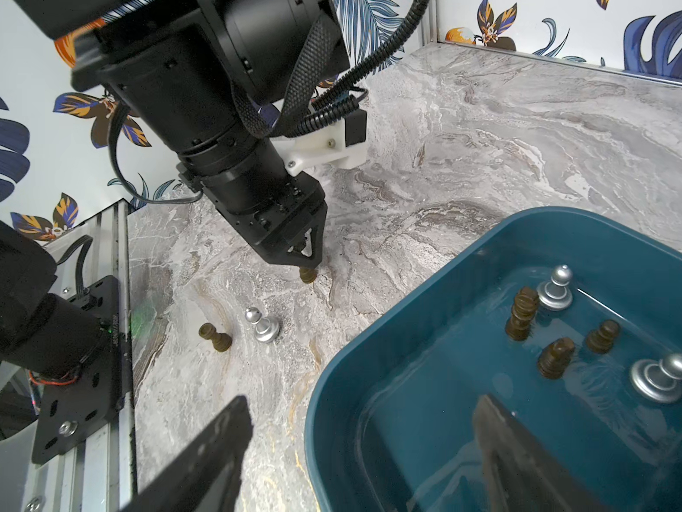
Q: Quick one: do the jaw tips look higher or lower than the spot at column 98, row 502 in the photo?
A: Higher
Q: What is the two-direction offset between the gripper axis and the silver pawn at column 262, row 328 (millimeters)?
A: Left 99 millimeters / down 100 millimeters
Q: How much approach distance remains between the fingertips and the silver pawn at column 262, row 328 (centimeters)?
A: 15.1 centimeters
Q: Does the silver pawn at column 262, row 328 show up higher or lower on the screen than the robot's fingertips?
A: Higher
